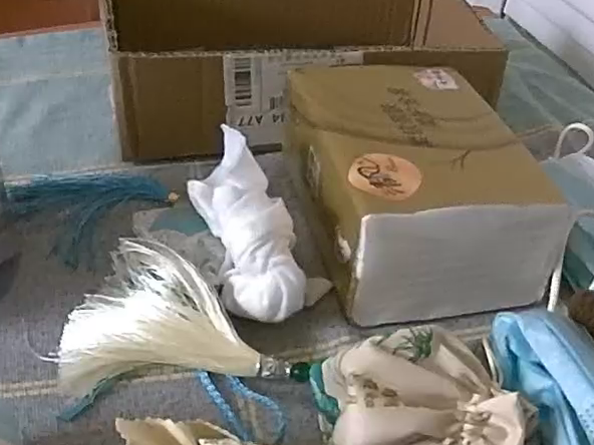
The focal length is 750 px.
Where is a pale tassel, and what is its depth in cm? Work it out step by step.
Location: (161, 312)
Opposite edges: (152, 242), (167, 364)
Size in pixels = √((167 − 152)² + (364 − 242)²) = 123 px
True size ≈ 5.3 cm
Distance = focal length × true size ÷ size in pixels = 750 × 5.3 ÷ 123 = 32.3 cm
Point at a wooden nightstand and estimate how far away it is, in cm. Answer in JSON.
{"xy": [16, 0], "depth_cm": 78.0}
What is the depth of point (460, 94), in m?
0.35
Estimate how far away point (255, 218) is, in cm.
29.4
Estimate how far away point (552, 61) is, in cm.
51.8
